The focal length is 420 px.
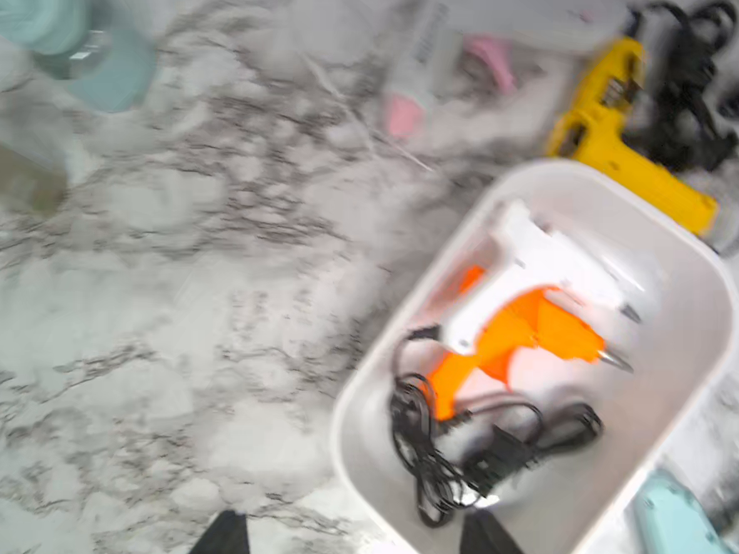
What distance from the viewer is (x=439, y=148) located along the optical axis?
0.35 meters

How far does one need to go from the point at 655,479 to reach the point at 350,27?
39.8cm

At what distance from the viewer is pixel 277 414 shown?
33.2 cm

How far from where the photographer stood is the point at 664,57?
336 millimetres

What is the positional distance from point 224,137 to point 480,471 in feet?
1.07

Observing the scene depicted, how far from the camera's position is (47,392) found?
35.4 cm

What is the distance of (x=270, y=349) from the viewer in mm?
339

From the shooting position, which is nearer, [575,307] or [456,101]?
[575,307]

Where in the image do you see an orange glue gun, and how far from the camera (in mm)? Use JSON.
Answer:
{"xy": [512, 339], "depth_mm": 298}

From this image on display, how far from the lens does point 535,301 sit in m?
0.30

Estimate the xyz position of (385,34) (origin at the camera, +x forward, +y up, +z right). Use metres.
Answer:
(0.362, 0.191, 0.013)

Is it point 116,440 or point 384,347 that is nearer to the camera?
point 384,347

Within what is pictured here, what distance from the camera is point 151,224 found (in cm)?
36.3

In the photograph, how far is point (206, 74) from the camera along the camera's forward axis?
1.227ft

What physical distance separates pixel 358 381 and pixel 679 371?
0.21 m

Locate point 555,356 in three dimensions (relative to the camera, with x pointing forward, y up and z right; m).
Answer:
(0.314, -0.055, 0.135)

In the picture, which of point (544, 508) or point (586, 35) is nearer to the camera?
point (544, 508)

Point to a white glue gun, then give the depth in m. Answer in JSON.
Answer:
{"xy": [544, 273], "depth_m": 0.289}

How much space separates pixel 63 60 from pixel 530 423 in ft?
1.42
